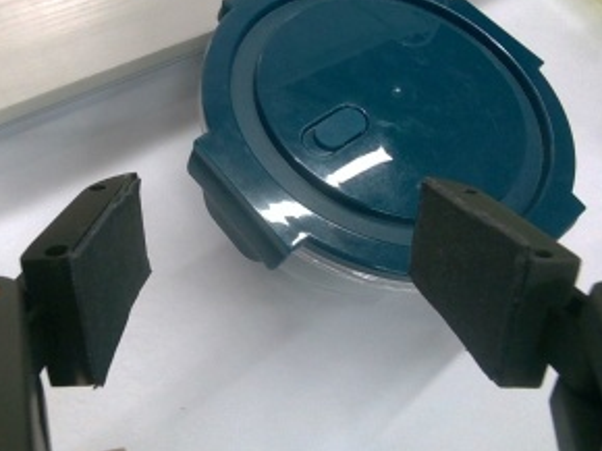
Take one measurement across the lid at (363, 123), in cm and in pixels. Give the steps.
True size ≈ 14.4 cm
Edges: (204, 111), (572, 141)
Size in pixels = √((572 − 204)² + (141 − 111)²) = 369 px
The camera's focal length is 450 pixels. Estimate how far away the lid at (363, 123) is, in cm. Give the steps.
Distance from the camera = focal length × true size ÷ size in pixels = 450 × 14.4 ÷ 369 = 17.6 cm
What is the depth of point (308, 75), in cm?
17.0
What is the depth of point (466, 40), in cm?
19.2
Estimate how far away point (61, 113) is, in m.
0.229
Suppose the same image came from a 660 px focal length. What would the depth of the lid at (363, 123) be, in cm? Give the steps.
Distance from the camera = focal length × true size ÷ size in pixels = 660 × 14.4 ÷ 369 = 25.8 cm
